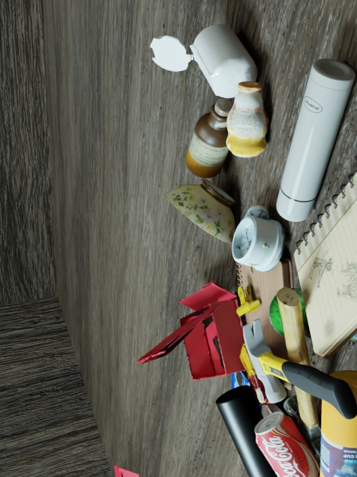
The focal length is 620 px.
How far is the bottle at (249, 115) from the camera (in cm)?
93.3
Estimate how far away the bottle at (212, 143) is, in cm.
105.5
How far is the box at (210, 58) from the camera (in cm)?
96.4
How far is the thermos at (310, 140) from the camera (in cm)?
79.5
